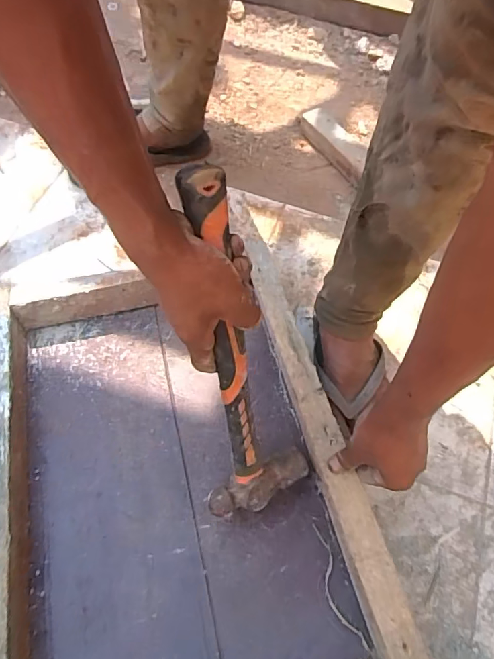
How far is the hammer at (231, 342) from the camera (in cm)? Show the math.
Edge pixels: (219, 167), (256, 513)
Actual span parallel to the image plane ~ 32.9 cm
Span in the image = sqrt((256 - 219)**2 + (513 - 167)**2) = 348 px
Focal length ~ 460 px
Depth = focal length * actual span / span in the image = 460 * 32.9 / 348 = 43.5 cm
